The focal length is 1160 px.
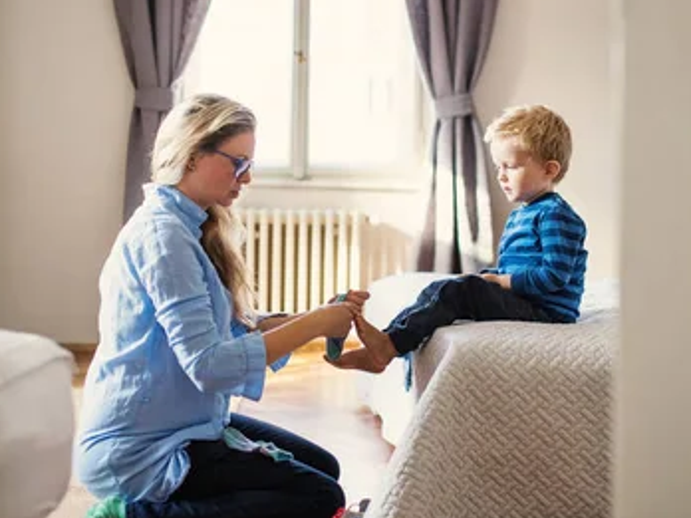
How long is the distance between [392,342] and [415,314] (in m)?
0.08

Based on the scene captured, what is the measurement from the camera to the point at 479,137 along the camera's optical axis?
197 inches

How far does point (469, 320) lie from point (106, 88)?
307 cm

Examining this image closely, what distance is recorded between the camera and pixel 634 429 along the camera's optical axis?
0.91m

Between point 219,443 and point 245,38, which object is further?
point 245,38

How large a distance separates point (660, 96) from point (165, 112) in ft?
14.2

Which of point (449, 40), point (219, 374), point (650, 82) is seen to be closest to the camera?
point (650, 82)

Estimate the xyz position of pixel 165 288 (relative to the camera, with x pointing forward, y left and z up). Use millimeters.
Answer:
(2073, 319, -53)

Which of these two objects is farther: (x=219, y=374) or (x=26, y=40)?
(x=26, y=40)

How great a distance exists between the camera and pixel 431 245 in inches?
198

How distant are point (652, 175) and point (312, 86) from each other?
4.39m

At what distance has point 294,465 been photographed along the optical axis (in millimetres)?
2262

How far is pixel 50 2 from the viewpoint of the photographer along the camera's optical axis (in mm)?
5074

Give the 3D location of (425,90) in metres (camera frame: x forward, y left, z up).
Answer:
(5.17, -0.36, 0.76)

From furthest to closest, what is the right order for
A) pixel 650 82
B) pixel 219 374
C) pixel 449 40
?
pixel 449 40 > pixel 219 374 > pixel 650 82

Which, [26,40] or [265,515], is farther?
[26,40]

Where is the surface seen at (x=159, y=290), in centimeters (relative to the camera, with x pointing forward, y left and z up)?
(208, 33, -6)

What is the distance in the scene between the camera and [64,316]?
5136mm

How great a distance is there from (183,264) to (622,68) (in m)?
1.30

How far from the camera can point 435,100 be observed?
5.04 metres

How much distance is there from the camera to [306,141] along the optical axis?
522cm

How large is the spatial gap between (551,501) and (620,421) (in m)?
1.26

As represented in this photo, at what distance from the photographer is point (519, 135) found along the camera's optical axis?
2.56m
